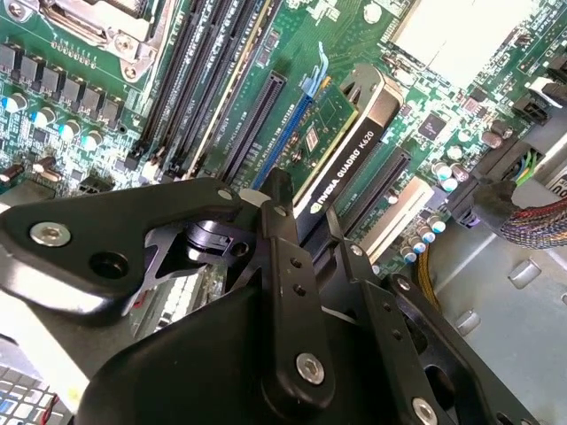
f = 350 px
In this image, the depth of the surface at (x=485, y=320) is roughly 6.9 in.
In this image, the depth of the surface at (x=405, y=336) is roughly 3.4 in.
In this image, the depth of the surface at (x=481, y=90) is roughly 7.1 in.
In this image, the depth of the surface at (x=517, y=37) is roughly 6.7 in.
